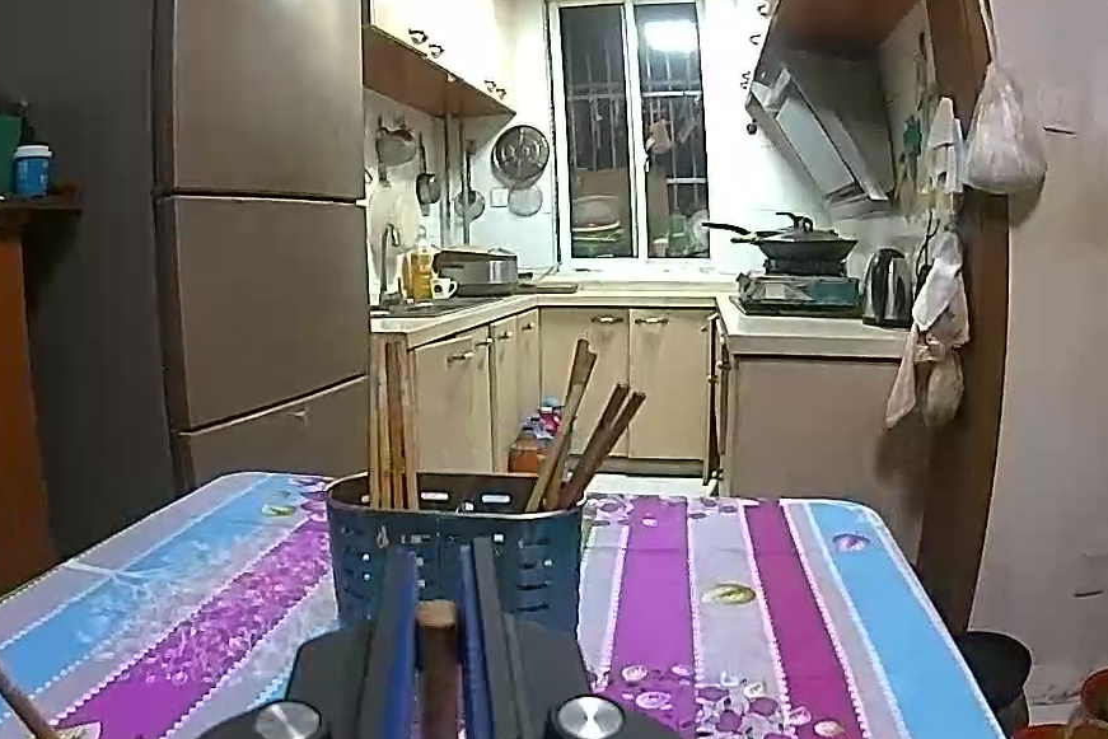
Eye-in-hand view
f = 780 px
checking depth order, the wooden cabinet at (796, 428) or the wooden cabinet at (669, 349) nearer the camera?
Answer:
wooden cabinet at (796, 428)
